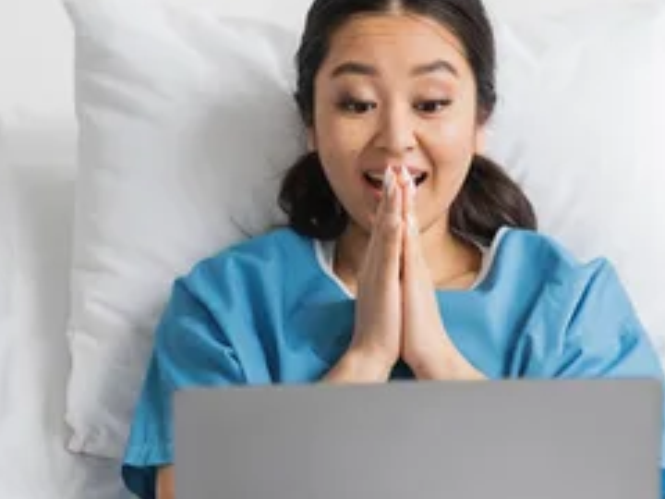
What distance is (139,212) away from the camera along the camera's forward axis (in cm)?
226

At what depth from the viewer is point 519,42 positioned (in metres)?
2.37

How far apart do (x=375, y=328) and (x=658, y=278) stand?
349 mm

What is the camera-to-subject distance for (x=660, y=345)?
2252mm

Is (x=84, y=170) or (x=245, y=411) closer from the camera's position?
(x=245, y=411)

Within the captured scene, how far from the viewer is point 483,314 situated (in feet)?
7.03

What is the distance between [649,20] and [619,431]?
82 centimetres

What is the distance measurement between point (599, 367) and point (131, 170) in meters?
0.50

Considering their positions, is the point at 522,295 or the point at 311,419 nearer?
the point at 311,419

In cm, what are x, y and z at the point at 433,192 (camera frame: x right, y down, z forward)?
(9, -5, 216)

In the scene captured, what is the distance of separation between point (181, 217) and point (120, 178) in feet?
0.24

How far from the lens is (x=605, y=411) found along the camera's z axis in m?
1.65

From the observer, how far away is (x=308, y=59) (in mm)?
2217

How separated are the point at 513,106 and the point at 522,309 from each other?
0.82 feet

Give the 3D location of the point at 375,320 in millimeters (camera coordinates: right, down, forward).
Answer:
(38, 62, 2058)

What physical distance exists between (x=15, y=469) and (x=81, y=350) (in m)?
0.13

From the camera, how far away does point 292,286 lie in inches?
85.5

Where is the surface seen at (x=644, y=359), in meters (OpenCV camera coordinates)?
(0.29, 0.10, 2.15)

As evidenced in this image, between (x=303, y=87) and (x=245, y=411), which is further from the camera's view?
(x=303, y=87)

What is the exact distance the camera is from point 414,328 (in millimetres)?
2052

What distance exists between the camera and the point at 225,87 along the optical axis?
2.31 meters
